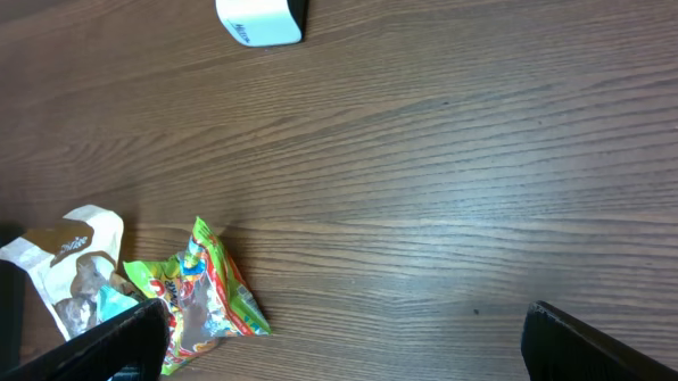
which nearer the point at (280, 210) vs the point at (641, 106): the point at (641, 106)
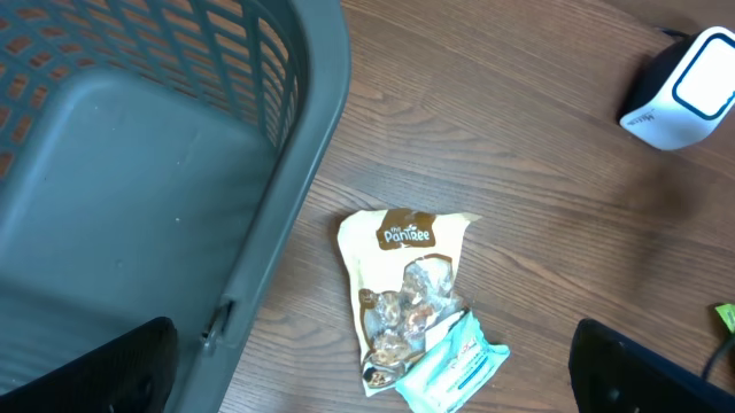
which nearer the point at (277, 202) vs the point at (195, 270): the point at (277, 202)
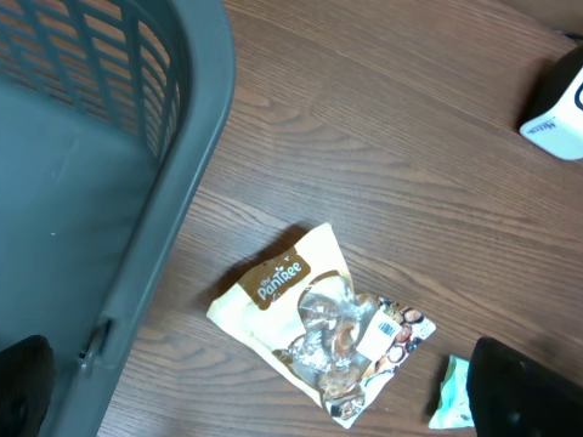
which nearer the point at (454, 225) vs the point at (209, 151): the point at (209, 151)
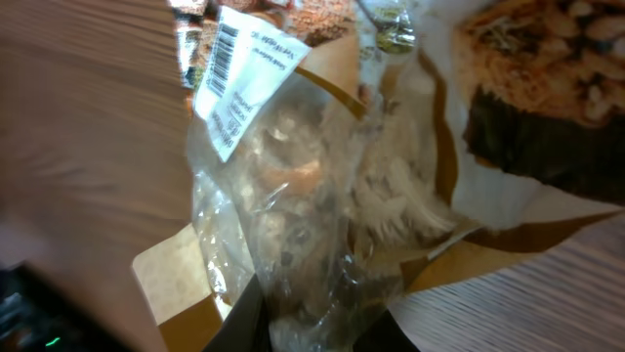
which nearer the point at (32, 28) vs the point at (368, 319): the point at (368, 319)
